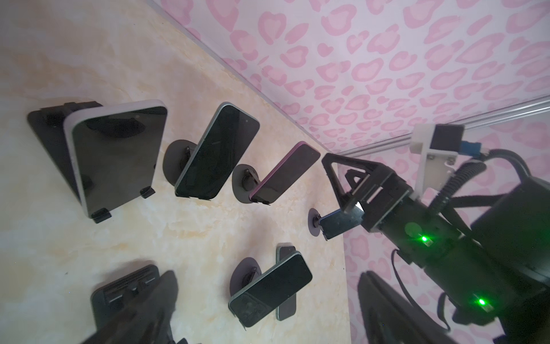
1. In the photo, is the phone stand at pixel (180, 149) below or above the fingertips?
above
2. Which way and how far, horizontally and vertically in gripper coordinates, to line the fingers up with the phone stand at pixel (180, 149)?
5.7 in left, 1.1 in down
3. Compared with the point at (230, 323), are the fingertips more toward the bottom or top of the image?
top
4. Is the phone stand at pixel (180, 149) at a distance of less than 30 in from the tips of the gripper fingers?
yep
